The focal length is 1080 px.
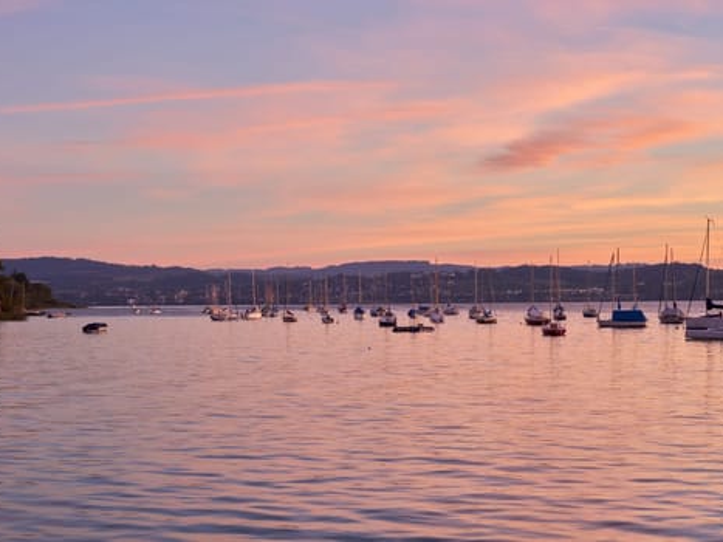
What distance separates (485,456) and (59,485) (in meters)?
13.2

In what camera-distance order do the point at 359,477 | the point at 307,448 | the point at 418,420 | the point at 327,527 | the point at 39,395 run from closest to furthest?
the point at 327,527, the point at 359,477, the point at 307,448, the point at 418,420, the point at 39,395

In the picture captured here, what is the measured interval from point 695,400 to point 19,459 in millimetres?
34954

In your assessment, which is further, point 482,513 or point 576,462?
point 576,462

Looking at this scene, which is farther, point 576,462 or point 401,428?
point 401,428

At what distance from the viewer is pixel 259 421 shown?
43.0 metres

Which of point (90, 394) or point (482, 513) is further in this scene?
point (90, 394)

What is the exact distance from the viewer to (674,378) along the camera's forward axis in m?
69.7

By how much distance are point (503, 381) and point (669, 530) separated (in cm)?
4318

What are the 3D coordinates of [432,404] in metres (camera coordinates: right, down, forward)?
(3.35, 6.31, 50.84)

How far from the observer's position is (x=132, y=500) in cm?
2568

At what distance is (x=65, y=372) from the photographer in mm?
73440

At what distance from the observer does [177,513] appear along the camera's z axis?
2422 cm

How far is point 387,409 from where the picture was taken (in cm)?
4832

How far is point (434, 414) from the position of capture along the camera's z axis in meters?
46.5

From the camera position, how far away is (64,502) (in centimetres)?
2528

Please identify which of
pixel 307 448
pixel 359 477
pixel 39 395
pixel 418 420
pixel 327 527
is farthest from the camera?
pixel 39 395

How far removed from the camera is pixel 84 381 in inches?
2559

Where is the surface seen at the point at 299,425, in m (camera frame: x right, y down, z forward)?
(-2.42, 6.01, 41.91)

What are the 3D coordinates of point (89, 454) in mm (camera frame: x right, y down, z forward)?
(-8523, 5742, 33402)

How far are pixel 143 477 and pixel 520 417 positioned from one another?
2054 cm

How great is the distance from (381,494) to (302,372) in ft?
156

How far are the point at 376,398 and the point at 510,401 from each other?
6.55m
